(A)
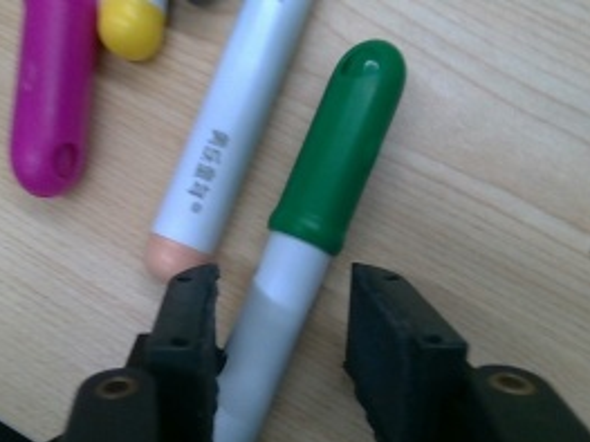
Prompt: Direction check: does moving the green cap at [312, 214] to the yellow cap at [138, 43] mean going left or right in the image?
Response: Left.

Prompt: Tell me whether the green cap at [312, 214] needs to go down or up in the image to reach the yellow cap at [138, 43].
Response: Up.

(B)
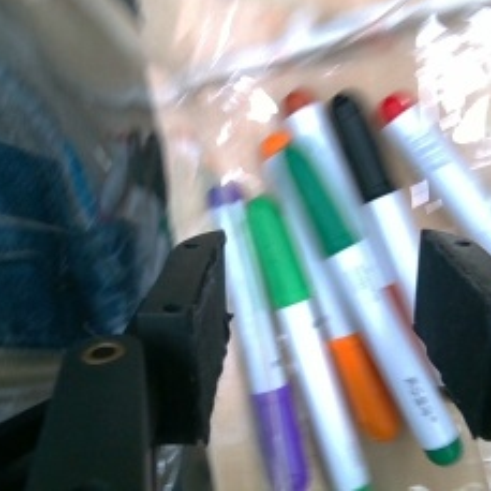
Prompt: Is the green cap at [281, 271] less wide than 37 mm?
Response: Yes.

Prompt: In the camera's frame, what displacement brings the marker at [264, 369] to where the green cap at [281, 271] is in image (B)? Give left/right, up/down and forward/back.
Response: 7 mm to the right, 41 mm up, 3 mm back.

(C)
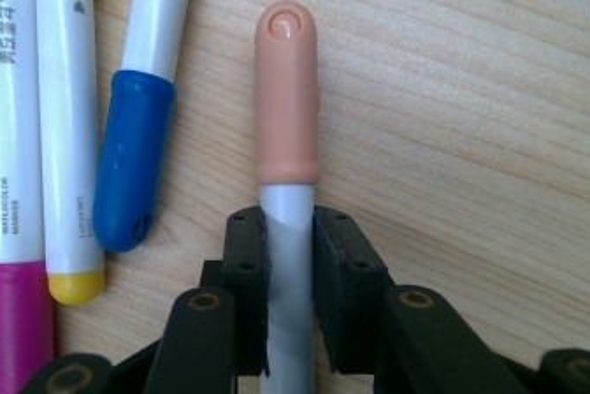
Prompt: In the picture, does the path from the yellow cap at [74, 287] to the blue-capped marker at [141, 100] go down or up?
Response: Up.

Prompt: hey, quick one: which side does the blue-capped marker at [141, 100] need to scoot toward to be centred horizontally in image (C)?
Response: Right.

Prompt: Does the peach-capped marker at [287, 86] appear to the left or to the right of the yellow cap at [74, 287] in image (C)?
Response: Right.

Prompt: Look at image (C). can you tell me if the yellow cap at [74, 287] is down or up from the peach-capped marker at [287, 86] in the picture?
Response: Down.

